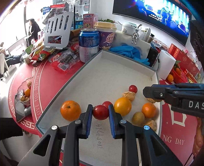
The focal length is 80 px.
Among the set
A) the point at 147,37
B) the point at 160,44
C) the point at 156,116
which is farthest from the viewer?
the point at 160,44

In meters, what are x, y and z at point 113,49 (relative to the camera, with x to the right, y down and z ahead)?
(0.049, -0.136, 0.257)

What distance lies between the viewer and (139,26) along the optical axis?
7.19 inches

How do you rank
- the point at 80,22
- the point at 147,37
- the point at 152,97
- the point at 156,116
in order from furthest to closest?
the point at 80,22, the point at 147,37, the point at 156,116, the point at 152,97

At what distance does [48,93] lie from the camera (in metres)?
0.170

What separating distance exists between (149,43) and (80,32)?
0.243 meters

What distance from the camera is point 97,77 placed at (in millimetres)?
210

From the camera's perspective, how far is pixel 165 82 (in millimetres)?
237

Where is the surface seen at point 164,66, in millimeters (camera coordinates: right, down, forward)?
(244, -80, 216)

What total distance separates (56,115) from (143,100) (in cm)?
20.4

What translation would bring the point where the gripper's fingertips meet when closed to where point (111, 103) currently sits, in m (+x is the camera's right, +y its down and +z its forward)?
(0.022, -0.004, 0.014)

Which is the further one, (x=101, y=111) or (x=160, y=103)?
(x=160, y=103)

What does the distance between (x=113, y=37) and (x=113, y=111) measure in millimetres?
251

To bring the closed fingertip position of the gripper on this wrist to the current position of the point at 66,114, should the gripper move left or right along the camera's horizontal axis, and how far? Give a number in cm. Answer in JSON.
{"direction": "left", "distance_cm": 5.4}

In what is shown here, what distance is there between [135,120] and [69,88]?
0.149 m

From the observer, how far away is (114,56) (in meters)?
0.251

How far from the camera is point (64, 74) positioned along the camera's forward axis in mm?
214

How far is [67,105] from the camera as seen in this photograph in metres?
0.121

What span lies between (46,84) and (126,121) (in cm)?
21.9

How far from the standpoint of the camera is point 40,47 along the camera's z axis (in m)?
0.249

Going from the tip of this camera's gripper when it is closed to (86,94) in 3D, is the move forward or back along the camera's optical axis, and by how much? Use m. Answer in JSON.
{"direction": "forward", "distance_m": 0.044}

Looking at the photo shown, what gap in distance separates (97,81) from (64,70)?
0.108m

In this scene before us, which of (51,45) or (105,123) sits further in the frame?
(51,45)

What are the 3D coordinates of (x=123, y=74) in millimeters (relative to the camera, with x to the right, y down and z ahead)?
(71, -38, 228)

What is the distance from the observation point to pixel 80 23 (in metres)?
1.460

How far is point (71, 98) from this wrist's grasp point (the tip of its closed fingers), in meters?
0.074

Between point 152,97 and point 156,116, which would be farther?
point 156,116
